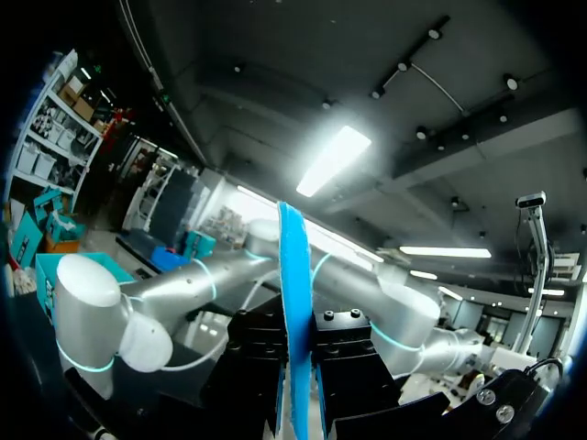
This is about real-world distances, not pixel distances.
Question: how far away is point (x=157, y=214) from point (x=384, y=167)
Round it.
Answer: 3.0 metres

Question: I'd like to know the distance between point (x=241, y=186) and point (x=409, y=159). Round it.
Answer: 4.2 metres

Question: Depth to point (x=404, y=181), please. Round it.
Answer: 2.3 metres

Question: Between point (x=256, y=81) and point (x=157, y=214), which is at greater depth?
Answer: point (x=256, y=81)

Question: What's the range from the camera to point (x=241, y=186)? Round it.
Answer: 5.0 metres

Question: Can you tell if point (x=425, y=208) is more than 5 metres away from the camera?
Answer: no

